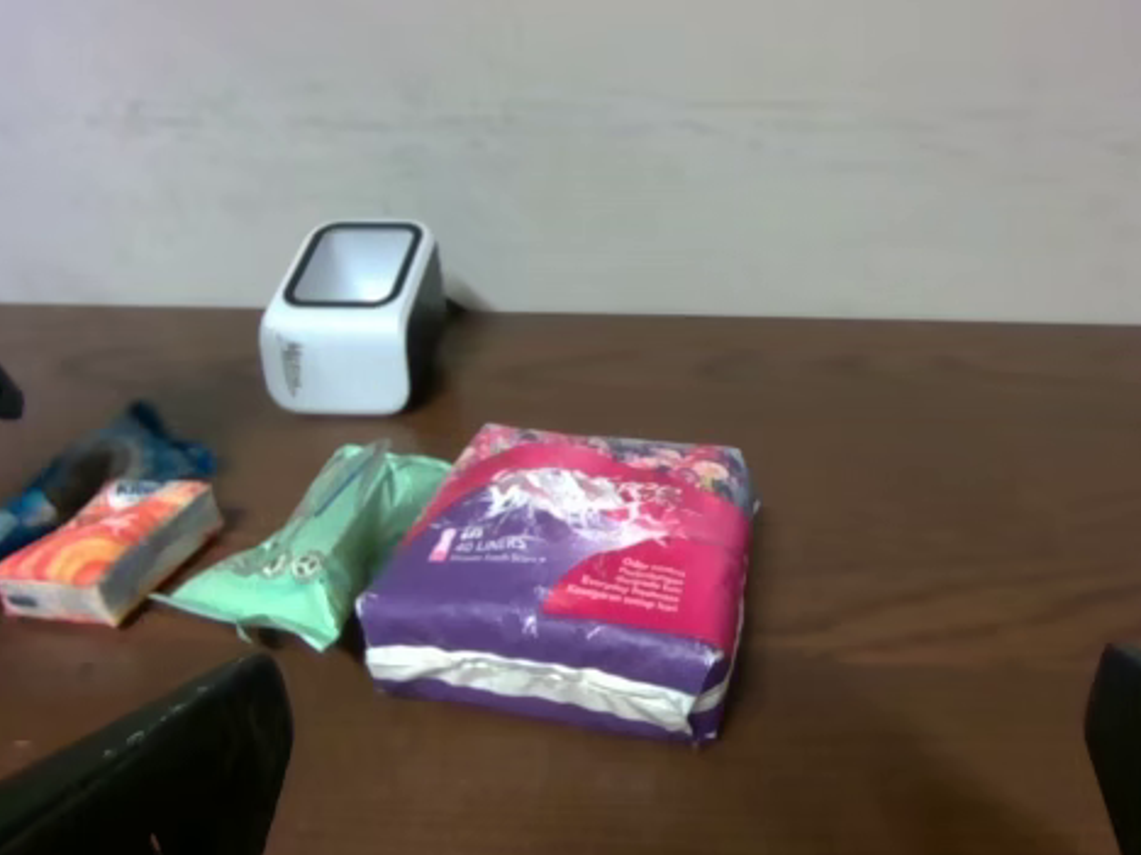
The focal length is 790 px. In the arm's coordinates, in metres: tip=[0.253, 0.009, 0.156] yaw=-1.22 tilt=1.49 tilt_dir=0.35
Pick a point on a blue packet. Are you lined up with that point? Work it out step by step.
Blue packet: at (130, 449)
Going straight down, the gripper lands: below the image
Gap right in the image ~ -0.270 m
Gap up in the image ~ 0.260 m
Image right, in the arm's axes = (cos(yaw), sin(yaw)) = (cos(-1.22), sin(-1.22)) = (0.344, -0.939)
Image up, in the arm's axes = (-sin(yaw), cos(yaw)) = (0.939, 0.344)
Move = gap right * image right + gap up * image up = -0.270 * (0.344, -0.939) + 0.260 * (0.939, 0.344) = (0.151, 0.343) m
Target = tip + move = (0.253, 0.009) + (0.151, 0.343) = (0.404, 0.352) m
Length of the move = sqrt(0.151**2 + 0.343**2) = 0.375 m
Lined up (within 0.02 m)? 0.375 >= 0.02, so no
